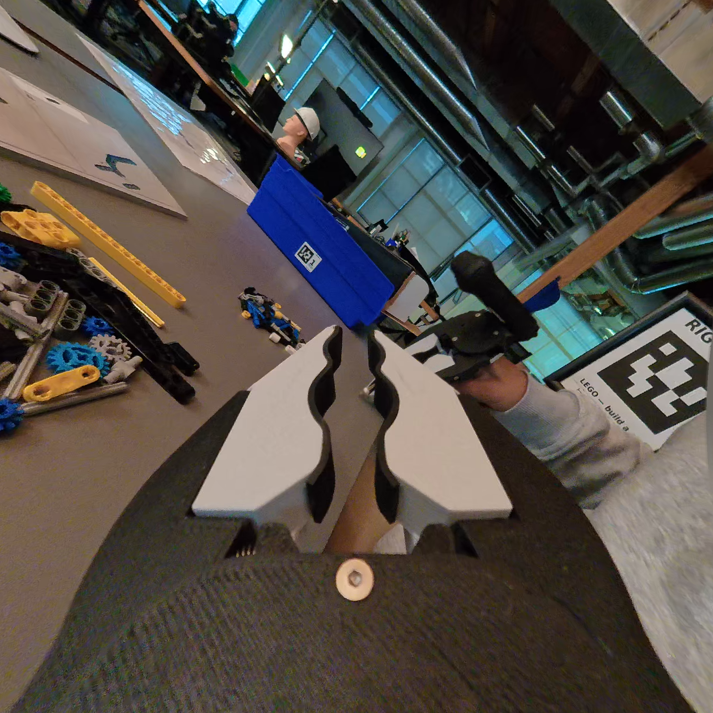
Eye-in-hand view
For the surface at (x=475, y=0) and the surface at (x=230, y=167), whose distance to the camera is larger? Answer: the surface at (x=475, y=0)
For the surface at (x=222, y=129) and the surface at (x=618, y=354), whose distance to the camera is larger? Answer: the surface at (x=222, y=129)
For the surface at (x=426, y=348) and the surface at (x=322, y=462), whose distance to the camera is larger? Answer: the surface at (x=426, y=348)
How far is the surface at (x=630, y=183) from where the picture was taken? Answer: 3044 millimetres
